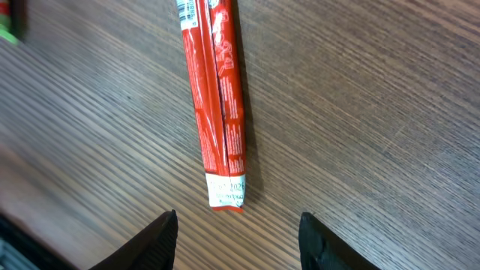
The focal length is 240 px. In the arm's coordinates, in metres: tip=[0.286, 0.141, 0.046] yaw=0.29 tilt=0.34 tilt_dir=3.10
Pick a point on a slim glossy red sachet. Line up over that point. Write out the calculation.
Slim glossy red sachet: at (205, 15)
Where the gripper would land: (268, 163)
Error right in the picture ≈ -0.034 m
Error up in the picture ≈ 0.082 m
Picture right, in the arm's axes = (cos(yaw), sin(yaw)) = (cos(0.29), sin(0.29)) = (0.958, 0.286)
Picture up, in the arm's axes = (-sin(yaw), cos(yaw)) = (-0.286, 0.958)
Move = error right · picture right + error up · picture up = -0.034 · (0.958, 0.286) + 0.082 · (-0.286, 0.958) = (-0.056, 0.069) m
Target = tip + move = (0.286, 0.141) + (-0.056, 0.069) = (0.230, 0.210) m
Length of the move = √((-0.056)² + 0.069²) = 0.089 m
Lined up already (within 0.02 m)? 0.089 ≥ 0.02, so no
